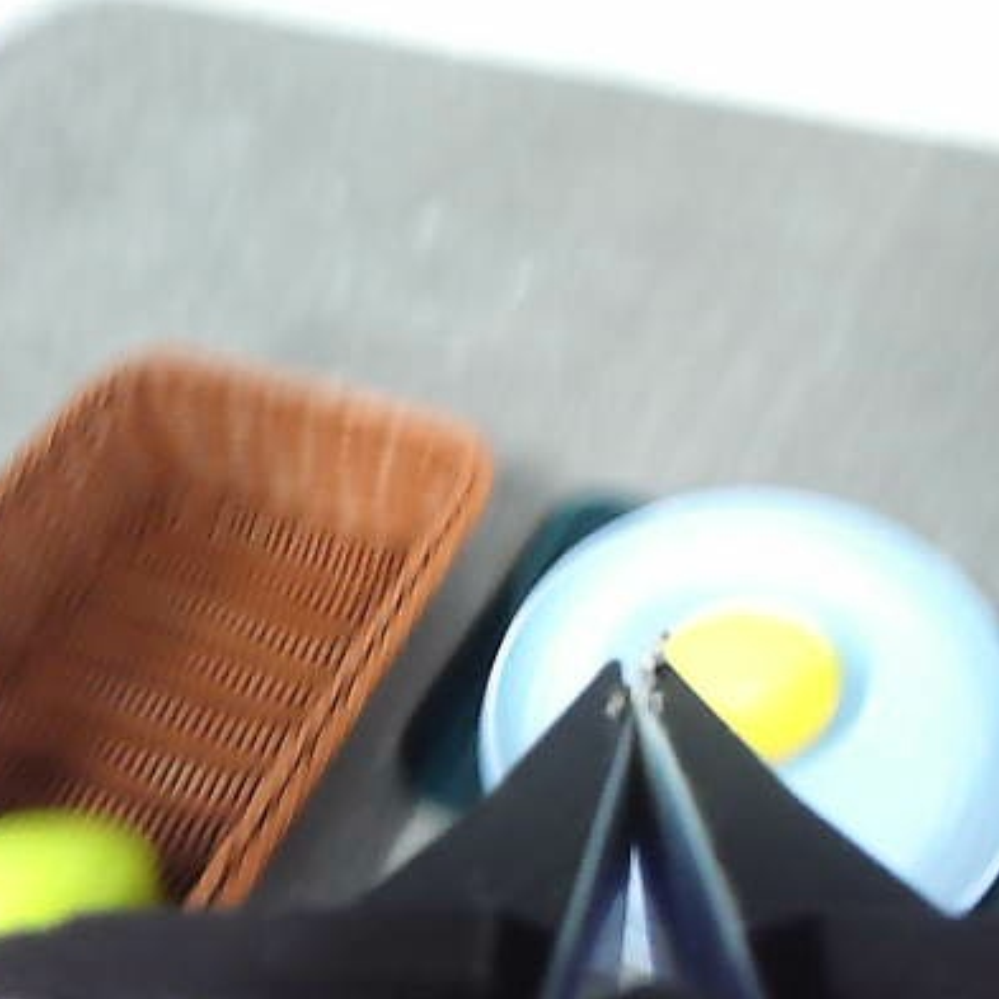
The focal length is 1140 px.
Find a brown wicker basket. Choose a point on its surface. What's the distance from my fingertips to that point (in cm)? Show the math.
Where the fingertips would meet: pixel (644, 744), depth ≈ 12.3 cm
Brown wicker basket: pixel (148, 636), depth ≈ 47.4 cm
Forward = object depth - fingertip depth = 47.4 - 12.3 = 35.1 cm
Right of the fingertips ≈ -20.2 cm
Down from the fingertips ≈ 3.9 cm
Distance = √(forward² + right² + down²) = √(35.1² + (-20.2)² + 3.9²) = 40.7 cm
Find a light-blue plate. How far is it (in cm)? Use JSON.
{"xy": [924, 766], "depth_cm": 41.9}
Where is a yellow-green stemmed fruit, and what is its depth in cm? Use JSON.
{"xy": [13, 873], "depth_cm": 33.0}
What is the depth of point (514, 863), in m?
0.085
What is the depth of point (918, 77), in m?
0.712
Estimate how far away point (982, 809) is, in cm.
39.7
